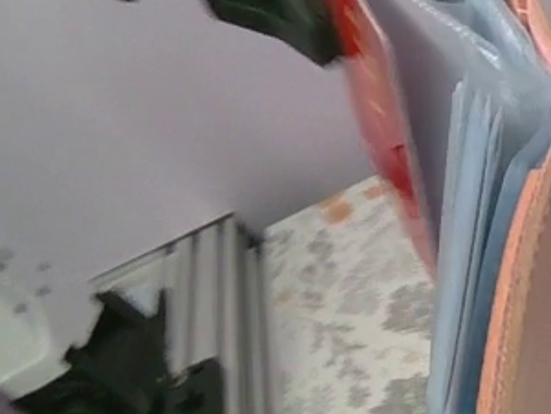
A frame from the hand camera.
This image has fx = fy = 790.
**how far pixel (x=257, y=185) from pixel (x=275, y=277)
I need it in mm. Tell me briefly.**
A string stretched from pixel (x=257, y=185) to pixel (x=275, y=277) would measure 131 mm.

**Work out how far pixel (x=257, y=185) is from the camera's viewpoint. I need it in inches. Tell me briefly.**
From the viewpoint of this photo, pixel (x=257, y=185) is 32.9 in away.

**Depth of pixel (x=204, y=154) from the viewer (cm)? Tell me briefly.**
The distance between the lens and pixel (x=204, y=154) is 81.4 cm.

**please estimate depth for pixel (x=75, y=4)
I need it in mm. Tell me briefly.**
Pixel (x=75, y=4) is at a depth of 729 mm.

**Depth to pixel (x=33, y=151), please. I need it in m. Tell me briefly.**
Pixel (x=33, y=151) has a depth from the camera of 0.807 m.

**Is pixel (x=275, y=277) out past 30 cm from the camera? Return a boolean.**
True

